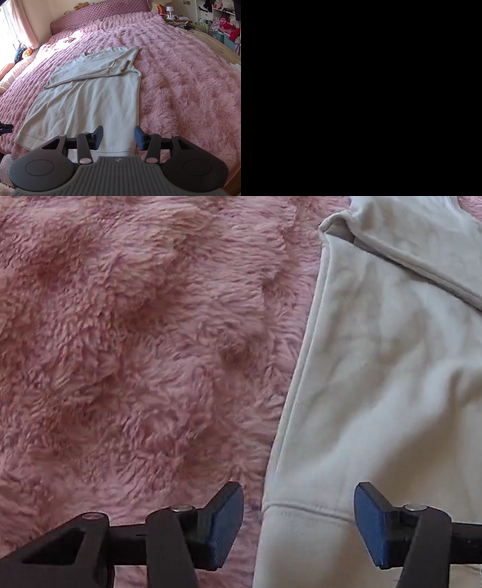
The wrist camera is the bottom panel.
Operator: How far is the sweatshirt at <406, 385> from me, looking through this camera?
[A] 25.9 cm
[B] 17.5 cm
[C] 38.4 cm
[D] 11.9 cm
Robot: [A]
Operator: How far is the point at <48, 423> from me, looking through this camera?
[A] 8.5 cm
[B] 26.3 cm
[C] 18.0 cm
[D] 12.3 cm
Robot: [C]
Operator: How far is the point at <436, 292> from me, looking through this camera?
[A] 19.2 cm
[B] 35.0 cm
[C] 10.6 cm
Robot: [B]
Operator: How far is the point at <149, 455> from me, looking through this camera?
[A] 36.6 cm
[B] 70.5 cm
[C] 19.0 cm
Robot: [C]
Operator: How far is the point at <425, 291> from me, looking through this camera?
[A] 74.6 cm
[B] 34.3 cm
Robot: [B]
Operator: How far is the point at <323, 353> from me, looking through this camera?
[A] 25.1 cm
[B] 51.6 cm
Robot: [A]
Operator: Camera-to-point at <158, 283> range?
[A] 24.3 cm
[B] 51.0 cm
[C] 35.2 cm
[D] 73.8 cm
Robot: [A]
